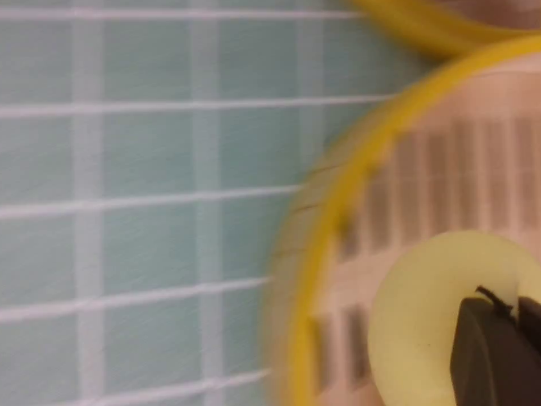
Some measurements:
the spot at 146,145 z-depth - 22.1 centimeters
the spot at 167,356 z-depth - 21.6 centimeters
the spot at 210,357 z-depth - 21.9 centimeters
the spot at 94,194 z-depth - 21.6 centimeters
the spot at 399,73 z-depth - 24.3 centimeters
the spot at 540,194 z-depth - 22.4 centimeters
